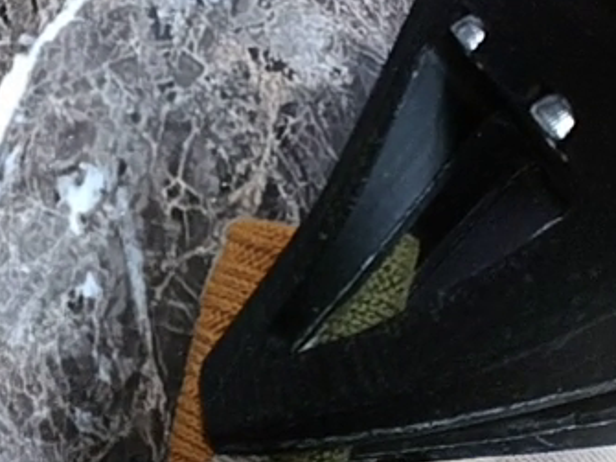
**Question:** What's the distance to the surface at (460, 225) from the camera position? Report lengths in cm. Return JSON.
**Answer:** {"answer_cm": 9.0}

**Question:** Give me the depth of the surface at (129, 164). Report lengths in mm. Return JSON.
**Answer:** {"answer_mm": 113}

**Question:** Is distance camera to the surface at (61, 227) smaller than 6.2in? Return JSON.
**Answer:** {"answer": true}

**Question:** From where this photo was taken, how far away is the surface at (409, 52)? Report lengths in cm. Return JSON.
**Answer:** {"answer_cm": 8.3}

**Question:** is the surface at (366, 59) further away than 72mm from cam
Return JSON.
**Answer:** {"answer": true}

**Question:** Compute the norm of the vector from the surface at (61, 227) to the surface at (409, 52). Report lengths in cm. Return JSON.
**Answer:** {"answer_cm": 6.5}

